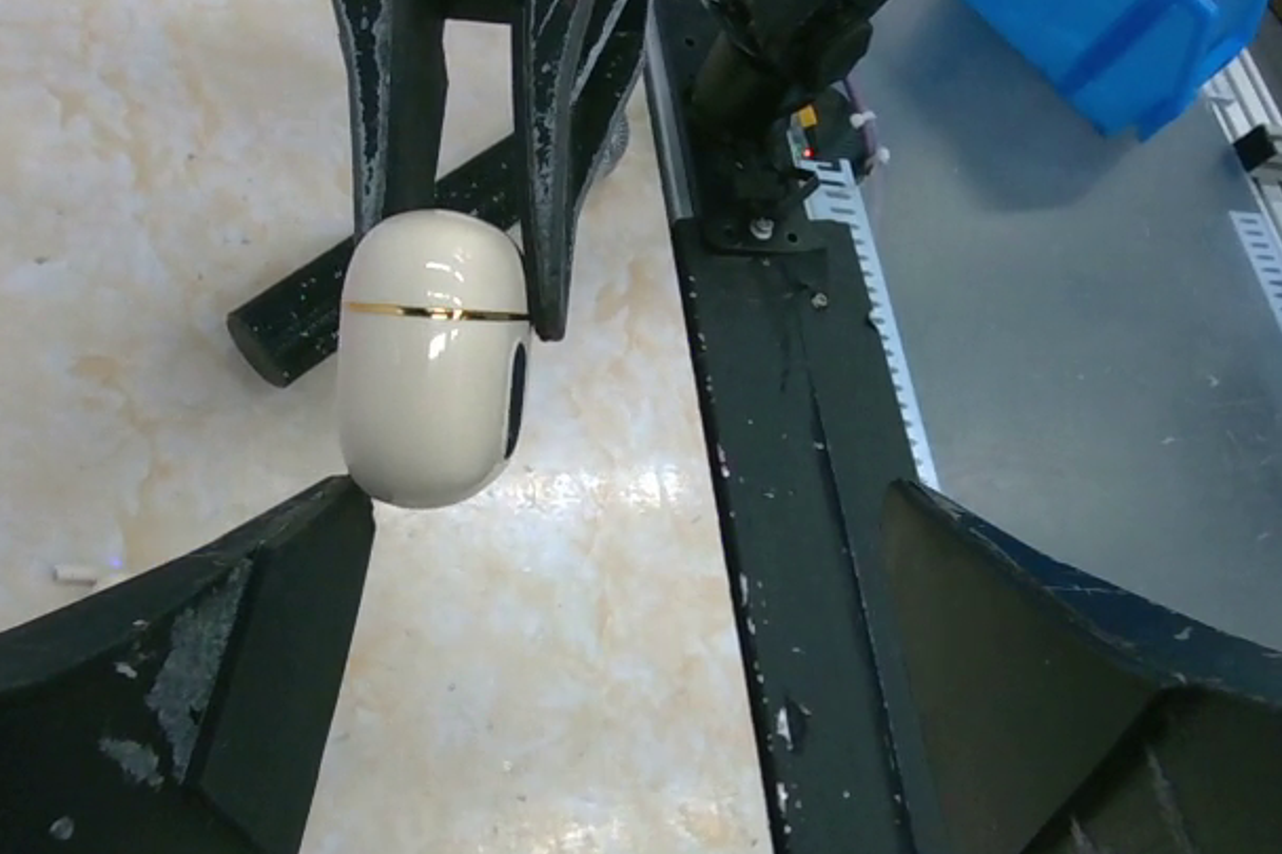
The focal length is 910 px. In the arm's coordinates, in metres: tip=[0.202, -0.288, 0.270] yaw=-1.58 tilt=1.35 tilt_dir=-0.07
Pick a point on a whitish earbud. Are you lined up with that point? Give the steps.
Whitish earbud: at (433, 351)
Where the gripper would land if lowered straight down: (442, 711)
Gap right in the image ≈ -0.033 m
Gap up in the image ≈ 0.010 m
Image right, in the arm's axes = (cos(yaw), sin(yaw)) = (cos(-1.58), sin(-1.58)) = (-0.009, -1.000)
Image up, in the arm's axes = (-sin(yaw), cos(yaw)) = (1.000, -0.009)
Move = gap right × image right + gap up × image up = -0.033 × (-0.009, -1.000) + 0.010 × (1.000, -0.009) = (0.010, 0.033) m
Goal = tip + move = (0.202, -0.288) + (0.010, 0.033) = (0.212, -0.255) m
Length of the move = √(0.010² + 0.033²) = 0.034 m
Lined up (within 0.02 m)? 0.034 ≥ 0.02, so no
